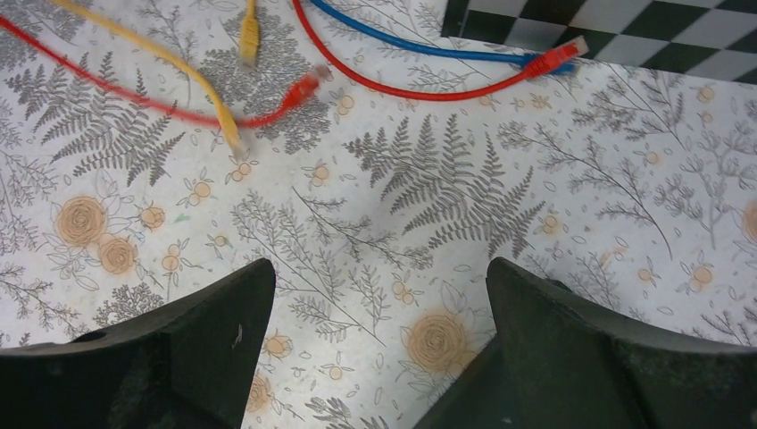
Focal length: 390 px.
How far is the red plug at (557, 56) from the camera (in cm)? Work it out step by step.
Actual span ≈ 4.5 cm
Opposite edges: (526, 74), (584, 42)
Span in pixels = √((584 − 526)² + (74 − 42)²) = 66 px
Depth = focal length × actual span / span in pixels = 390 × 4.5 / 66 = 26.6 cm
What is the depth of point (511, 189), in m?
0.294
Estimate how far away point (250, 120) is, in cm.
30.5
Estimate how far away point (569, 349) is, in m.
0.083
